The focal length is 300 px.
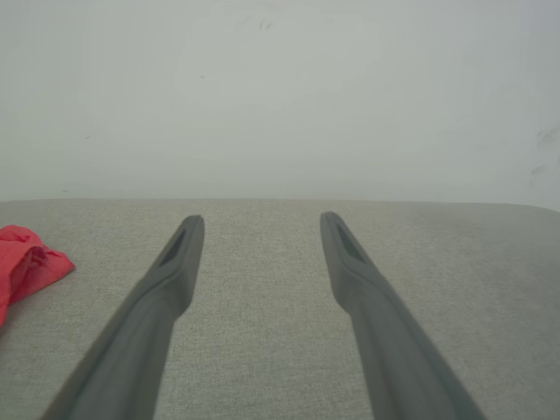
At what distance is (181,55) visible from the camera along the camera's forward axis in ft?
1.59

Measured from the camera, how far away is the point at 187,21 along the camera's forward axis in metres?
0.46

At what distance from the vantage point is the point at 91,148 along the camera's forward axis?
0.53 m

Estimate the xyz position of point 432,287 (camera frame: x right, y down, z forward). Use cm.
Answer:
(15.9, 8.1, 31.2)

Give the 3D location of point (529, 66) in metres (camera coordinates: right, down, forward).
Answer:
(0.539, -0.310, 0.614)

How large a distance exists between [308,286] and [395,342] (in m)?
0.23

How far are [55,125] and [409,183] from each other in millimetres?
730

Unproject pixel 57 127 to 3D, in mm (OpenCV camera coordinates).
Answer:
(-394, -146, 505)

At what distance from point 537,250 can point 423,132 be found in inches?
12.74

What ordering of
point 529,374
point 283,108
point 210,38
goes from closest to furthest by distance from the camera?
point 529,374 < point 210,38 < point 283,108

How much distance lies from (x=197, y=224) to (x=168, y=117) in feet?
1.63

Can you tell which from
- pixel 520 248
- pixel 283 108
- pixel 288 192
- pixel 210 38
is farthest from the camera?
pixel 288 192

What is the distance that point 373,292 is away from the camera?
0.07 m

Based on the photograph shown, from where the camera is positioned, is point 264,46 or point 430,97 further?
point 430,97

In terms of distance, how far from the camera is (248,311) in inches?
10.22

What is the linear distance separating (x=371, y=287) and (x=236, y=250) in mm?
269

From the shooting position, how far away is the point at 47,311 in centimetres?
23.8

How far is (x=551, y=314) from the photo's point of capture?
0.30m

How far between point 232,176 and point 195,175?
0.243ft

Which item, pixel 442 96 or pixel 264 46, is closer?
pixel 264 46

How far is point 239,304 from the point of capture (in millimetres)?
265

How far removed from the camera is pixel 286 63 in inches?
20.47

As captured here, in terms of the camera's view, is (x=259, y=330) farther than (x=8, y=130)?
No
